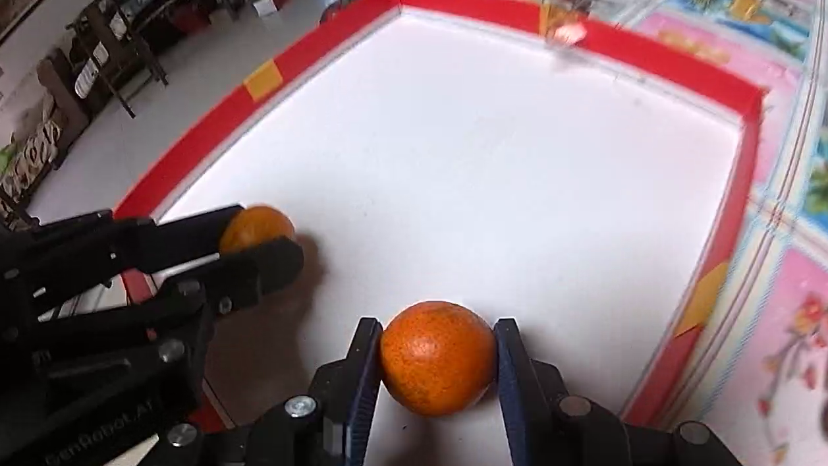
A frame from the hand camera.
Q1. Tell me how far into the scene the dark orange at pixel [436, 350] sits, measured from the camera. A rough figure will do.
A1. Maybe 10 centimetres.

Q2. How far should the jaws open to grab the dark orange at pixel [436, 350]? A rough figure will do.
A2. Something like 3 centimetres.

